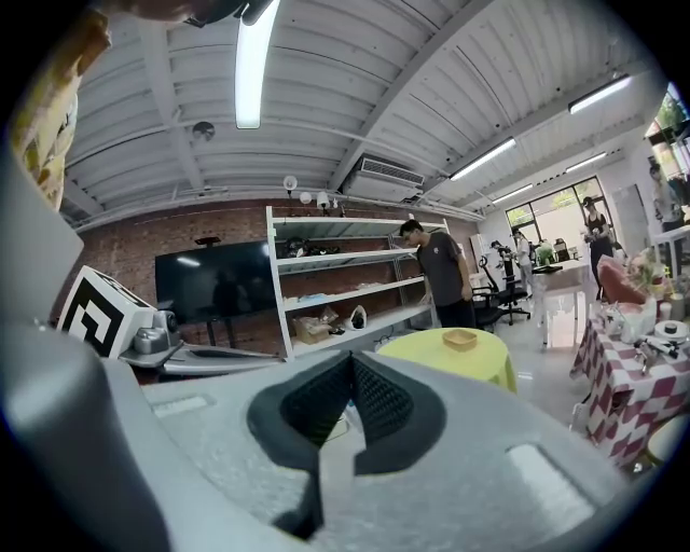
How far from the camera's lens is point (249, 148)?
1544 millimetres

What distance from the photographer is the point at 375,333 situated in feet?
8.13

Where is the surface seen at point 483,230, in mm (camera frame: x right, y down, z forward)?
(5256, -1573, 5144)

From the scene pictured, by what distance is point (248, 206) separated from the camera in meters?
2.01

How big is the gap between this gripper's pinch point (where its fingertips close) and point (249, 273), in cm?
168.8

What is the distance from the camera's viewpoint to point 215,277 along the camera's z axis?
4.373 feet

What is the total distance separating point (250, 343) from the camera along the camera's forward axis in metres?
1.74

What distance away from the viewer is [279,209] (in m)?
2.21

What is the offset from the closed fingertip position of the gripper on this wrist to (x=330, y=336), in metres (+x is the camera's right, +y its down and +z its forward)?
(-0.175, 0.651, 1.551)

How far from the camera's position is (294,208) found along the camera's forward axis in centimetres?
231.0

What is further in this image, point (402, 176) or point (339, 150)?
point (402, 176)

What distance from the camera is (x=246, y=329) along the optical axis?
1.75 meters

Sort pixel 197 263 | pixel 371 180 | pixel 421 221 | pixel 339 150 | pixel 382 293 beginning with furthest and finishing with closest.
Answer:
pixel 421 221, pixel 382 293, pixel 371 180, pixel 339 150, pixel 197 263

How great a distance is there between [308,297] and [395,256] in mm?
1557

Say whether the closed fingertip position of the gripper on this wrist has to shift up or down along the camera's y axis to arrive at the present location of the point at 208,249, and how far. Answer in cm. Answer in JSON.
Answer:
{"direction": "up", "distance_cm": 26.5}

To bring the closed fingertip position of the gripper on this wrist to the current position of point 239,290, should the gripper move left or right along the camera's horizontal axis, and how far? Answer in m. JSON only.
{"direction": "left", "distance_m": 1.047}

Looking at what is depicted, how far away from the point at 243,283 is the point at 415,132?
2.84 m

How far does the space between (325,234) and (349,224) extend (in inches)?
15.50

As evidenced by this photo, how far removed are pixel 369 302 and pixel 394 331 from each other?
0.68 metres

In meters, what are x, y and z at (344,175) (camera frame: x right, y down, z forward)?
(-0.046, -1.432, 2.237)

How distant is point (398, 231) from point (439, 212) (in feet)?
6.63

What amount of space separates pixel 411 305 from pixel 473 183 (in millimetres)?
3567

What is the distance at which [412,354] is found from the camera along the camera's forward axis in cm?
72.0

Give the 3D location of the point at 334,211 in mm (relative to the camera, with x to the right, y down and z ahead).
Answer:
(-209, -964, 2568)

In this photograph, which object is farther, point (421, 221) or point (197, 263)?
point (421, 221)

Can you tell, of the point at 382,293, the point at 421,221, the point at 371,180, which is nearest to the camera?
the point at 371,180
